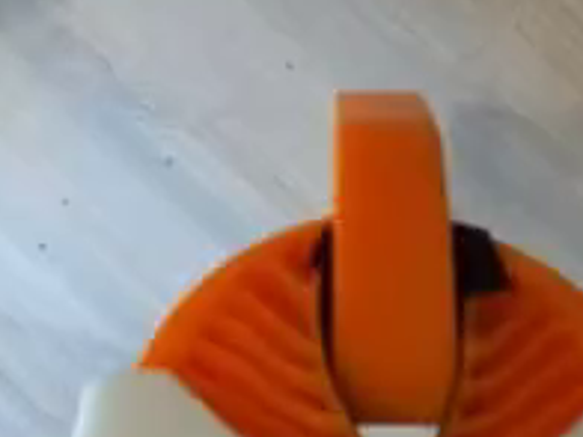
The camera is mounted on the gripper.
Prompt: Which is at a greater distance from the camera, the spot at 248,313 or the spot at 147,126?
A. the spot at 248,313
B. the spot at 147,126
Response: B.

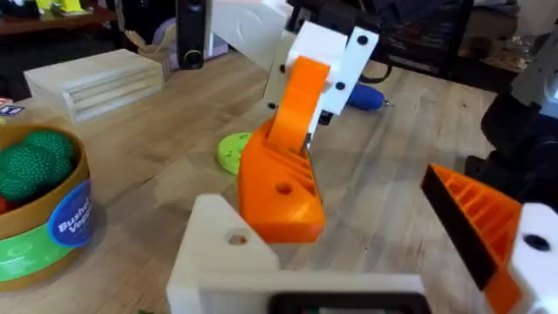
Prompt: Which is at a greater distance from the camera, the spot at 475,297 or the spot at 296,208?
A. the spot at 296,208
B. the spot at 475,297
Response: B.

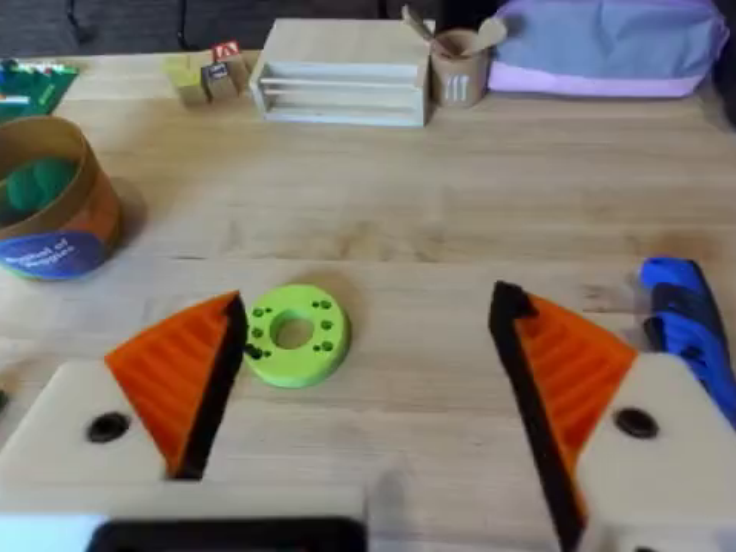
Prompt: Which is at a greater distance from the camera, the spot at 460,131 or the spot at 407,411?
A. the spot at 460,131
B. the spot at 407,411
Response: A.

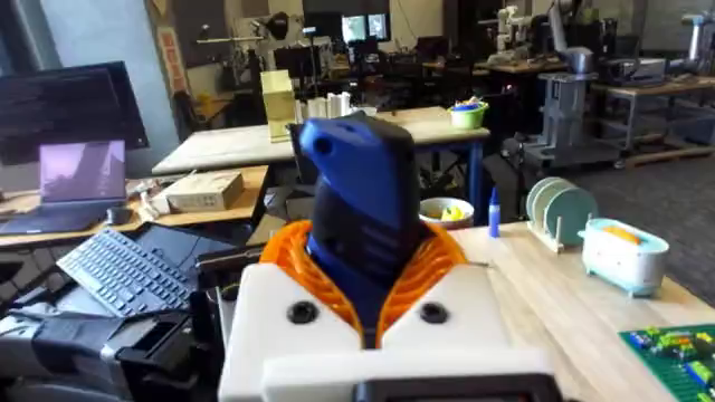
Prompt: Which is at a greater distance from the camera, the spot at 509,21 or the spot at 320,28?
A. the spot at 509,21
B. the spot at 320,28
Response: B.

